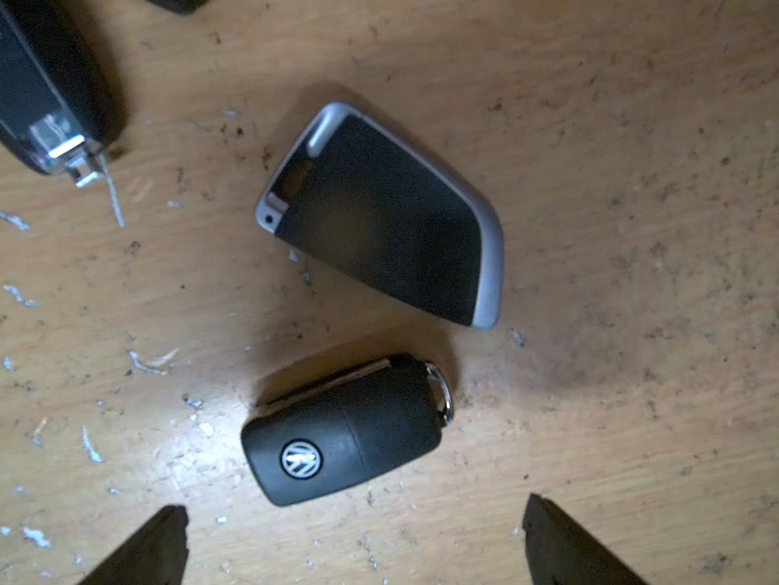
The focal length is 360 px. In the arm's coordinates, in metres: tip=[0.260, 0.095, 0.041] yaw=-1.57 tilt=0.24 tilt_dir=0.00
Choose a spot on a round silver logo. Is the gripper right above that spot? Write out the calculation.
Round silver logo: pixel (300, 457)
Going straight down, the gripper lands at: (349, 474)
Offset right in the image: about -0.016 m
Offset up in the image: about 0.005 m
Image right, in the arm's axes = (cos(yaw), sin(yaw)) = (cos(-1.57), sin(-1.57)) = (0.001, -1.000)
Image up, in the arm's axes = (-sin(yaw), cos(yaw)) = (1.000, 0.001)
Move = offset right * image right + offset up * image up = -0.016 * (0.001, -1.000) + 0.005 * (1.000, 0.001) = (0.005, 0.016) m
Goal = tip + move = (0.260, 0.095) + (0.005, 0.016) = (0.265, 0.111) m
Length of the move = sqrt(0.005^2 + 0.016^2) = 0.017 m
Lined up (within 0.02 m)? 0.017 < 0.02, so yes
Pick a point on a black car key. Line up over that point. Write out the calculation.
Black car key: pixel (360, 421)
Going straight down, the gripper lands at: (349, 474)
Offset right in the image: about 0.003 m
Offset up in the image: about 0.017 m
Image right, in the arm's axes = (cos(yaw), sin(yaw)) = (cos(-1.57), sin(-1.57)) = (0.001, -1.000)
Image up, in the arm's axes = (-sin(yaw), cos(yaw)) = (1.000, 0.001)
Move = offset right * image right + offset up * image up = 0.003 * (0.001, -1.000) + 0.017 * (1.000, 0.001) = (0.017, -0.003) m
Goal = tip + move = (0.260, 0.095) + (0.017, -0.003) = (0.277, 0.092) m
Length of the move = sqrt(0.017^2 + (-0.003)^2) = 0.017 m
Lined up before moving (within 0.02 m)? 0.017 < 0.02, so yes
